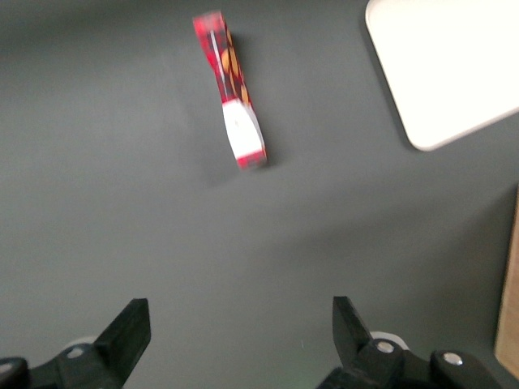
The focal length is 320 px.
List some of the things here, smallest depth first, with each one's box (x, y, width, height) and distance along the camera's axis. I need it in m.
red snack packet: [193, 11, 74, 158], 0.466 m
white tray: [366, 0, 153, 151], 0.522 m

